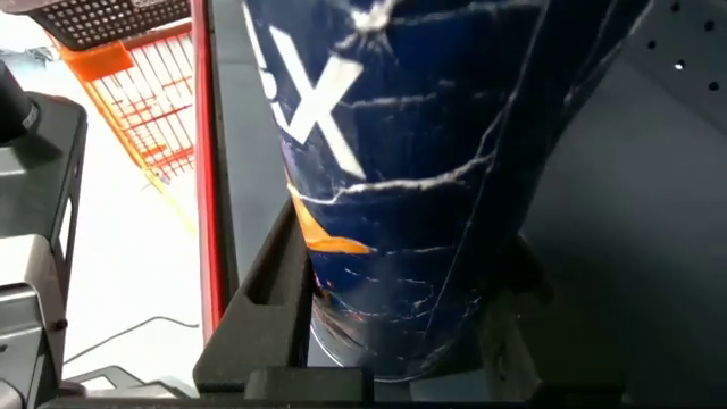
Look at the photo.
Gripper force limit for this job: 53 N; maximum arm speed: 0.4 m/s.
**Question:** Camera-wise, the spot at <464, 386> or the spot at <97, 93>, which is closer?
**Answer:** The spot at <464, 386>

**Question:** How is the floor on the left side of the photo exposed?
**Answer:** It is overexposed, appearing almost pure white.

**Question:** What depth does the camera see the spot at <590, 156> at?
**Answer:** 0.220 meters

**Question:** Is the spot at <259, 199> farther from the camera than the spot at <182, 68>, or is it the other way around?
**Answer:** The spot at <182, 68>

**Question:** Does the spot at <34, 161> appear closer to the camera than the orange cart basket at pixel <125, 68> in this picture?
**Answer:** Yes

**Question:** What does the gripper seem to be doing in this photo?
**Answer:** It seems to be grasping or handling a dark blue cylindrical package.

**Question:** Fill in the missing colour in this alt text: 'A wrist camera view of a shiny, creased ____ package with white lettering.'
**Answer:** Blue

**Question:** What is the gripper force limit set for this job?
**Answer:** 53 N

